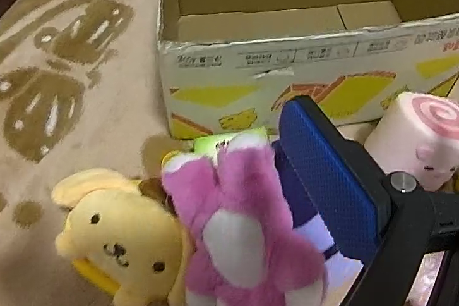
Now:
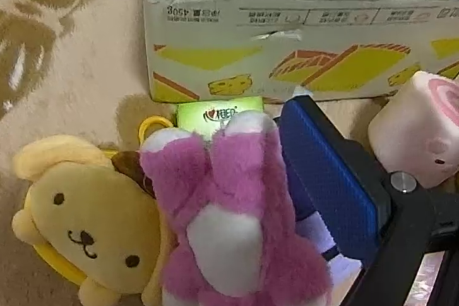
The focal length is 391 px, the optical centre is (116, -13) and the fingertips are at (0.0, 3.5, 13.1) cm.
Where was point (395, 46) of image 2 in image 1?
[381, 73]
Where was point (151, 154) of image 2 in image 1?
[170, 174]
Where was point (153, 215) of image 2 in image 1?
[175, 228]
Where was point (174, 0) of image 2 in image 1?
[183, 51]
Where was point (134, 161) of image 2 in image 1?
[157, 185]
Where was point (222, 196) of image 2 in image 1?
[229, 202]
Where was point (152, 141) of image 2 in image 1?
[170, 164]
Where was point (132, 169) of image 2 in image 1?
[156, 191]
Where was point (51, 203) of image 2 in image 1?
[88, 224]
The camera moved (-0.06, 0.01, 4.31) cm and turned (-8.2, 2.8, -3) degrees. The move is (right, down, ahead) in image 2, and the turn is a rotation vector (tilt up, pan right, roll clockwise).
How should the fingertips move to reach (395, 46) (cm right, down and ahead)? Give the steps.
Same point in image 1: (381, 73)
Lens distortion: too large to triangulate
Estimated depth ~ 18.4 cm
Right of the camera ~ 16.4 cm
Down from the camera ~ 3.5 cm
From the fingertips = (right, down, depth) - fingertips = (16.4, 3.5, 18.4) - (0.0, 3.5, 13.1) = (16.4, 0.0, 5.3) cm
Is that point where the fingertips would close? no
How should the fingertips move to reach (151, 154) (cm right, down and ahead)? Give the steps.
Same point in image 1: (170, 174)
Lens distortion: too large to triangulate
Estimated depth ~ 15.0 cm
Right of the camera ~ 1.4 cm
Down from the camera ~ 6.9 cm
From the fingertips = (right, down, depth) - fingertips = (1.4, 6.9, 15.0) - (0.0, 3.5, 13.1) = (1.4, 3.4, 1.9) cm
Is that point where the fingertips would close? no
